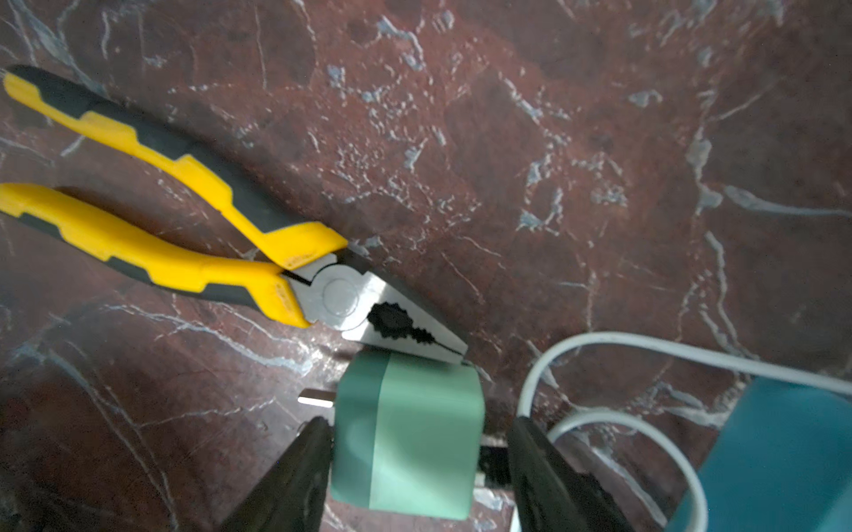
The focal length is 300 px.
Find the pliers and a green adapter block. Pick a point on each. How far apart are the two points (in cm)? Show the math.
Pliers: at (317, 285), depth ≈ 9.8 cm
Green adapter block: at (409, 403), depth ≈ 8.9 cm
Gap in the image plane ≈ 4.4 cm
Depth gap = 9.8 - 8.9 = 0.9 cm
Straight-line distance = √(gap in the image plane² + depth gap²) = √(4.4² + 0.9²) = 4.5 cm
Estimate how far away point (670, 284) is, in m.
0.102
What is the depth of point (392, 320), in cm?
9.8
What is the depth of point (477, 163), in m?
0.103
